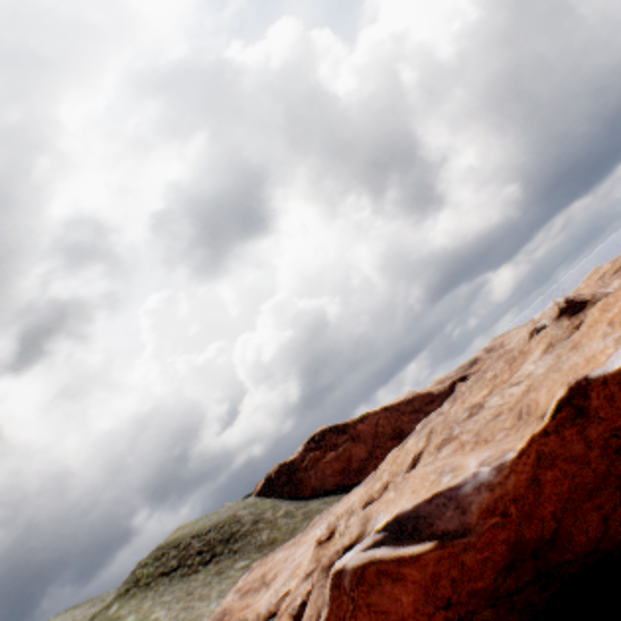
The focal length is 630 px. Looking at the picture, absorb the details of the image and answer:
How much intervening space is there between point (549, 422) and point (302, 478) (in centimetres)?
4956

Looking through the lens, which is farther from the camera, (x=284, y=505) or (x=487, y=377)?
(x=284, y=505)

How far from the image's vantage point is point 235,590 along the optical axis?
148 feet

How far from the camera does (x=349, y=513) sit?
36.2 metres

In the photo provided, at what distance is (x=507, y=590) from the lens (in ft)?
78.0

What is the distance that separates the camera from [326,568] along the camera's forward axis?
2647 cm

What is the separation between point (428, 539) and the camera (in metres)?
23.1

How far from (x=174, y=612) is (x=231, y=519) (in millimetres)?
13197

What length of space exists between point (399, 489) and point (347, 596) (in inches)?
233

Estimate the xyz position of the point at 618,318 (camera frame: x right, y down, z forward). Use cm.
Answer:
(1386, 32, 2861)

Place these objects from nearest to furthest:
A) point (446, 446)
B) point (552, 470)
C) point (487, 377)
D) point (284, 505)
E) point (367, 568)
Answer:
1. point (367, 568)
2. point (552, 470)
3. point (446, 446)
4. point (487, 377)
5. point (284, 505)

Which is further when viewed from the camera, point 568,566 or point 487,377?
point 487,377

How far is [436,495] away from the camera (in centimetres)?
2392

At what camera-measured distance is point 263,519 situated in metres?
62.3

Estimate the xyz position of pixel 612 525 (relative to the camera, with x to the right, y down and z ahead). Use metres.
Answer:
(11.44, 8.10, 24.69)

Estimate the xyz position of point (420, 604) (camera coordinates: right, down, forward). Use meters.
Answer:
(3.75, 9.94, 22.31)

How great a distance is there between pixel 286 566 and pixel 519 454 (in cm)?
2565

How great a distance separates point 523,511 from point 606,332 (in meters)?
10.00

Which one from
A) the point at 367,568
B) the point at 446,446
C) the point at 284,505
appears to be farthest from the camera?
the point at 284,505

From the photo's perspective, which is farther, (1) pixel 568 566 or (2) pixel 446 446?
(2) pixel 446 446

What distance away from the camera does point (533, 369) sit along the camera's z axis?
36.7m

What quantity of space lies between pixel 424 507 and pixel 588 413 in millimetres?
7097

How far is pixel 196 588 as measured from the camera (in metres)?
53.8
